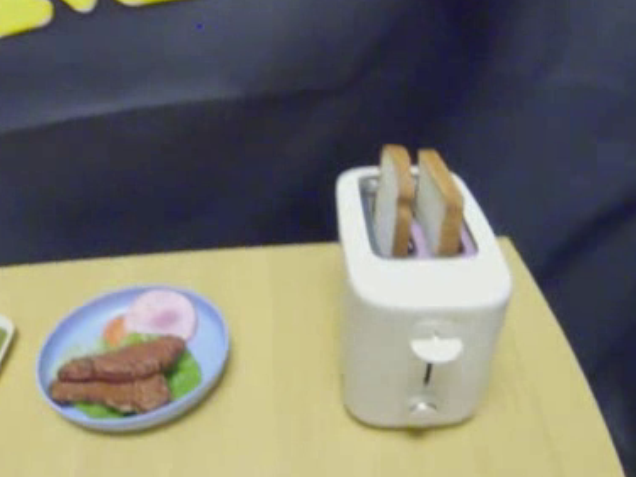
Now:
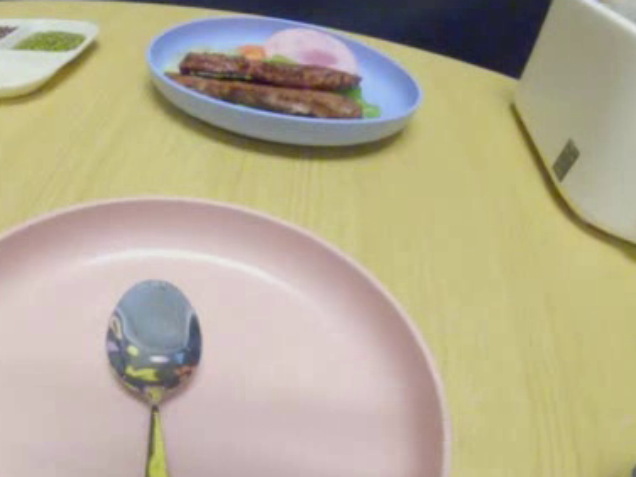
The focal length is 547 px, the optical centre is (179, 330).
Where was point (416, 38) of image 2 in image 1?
[275, 225]
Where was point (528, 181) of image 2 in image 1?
[323, 390]
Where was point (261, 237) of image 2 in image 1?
out of view
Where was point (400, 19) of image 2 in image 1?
[261, 206]
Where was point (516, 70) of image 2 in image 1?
hidden
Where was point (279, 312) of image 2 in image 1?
out of view
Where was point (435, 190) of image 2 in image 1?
[236, 436]
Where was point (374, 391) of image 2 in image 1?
out of view
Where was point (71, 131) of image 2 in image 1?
[1, 438]
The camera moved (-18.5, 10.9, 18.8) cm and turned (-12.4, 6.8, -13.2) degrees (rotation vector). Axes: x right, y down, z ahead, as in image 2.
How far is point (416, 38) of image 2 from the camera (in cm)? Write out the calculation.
Same point in image 1: (275, 225)
Lens distortion: too large to triangulate
Depth ≈ 54.6 cm
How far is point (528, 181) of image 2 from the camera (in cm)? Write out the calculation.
Same point in image 1: (323, 390)
Lens distortion: too large to triangulate
Depth ≈ 33.8 cm
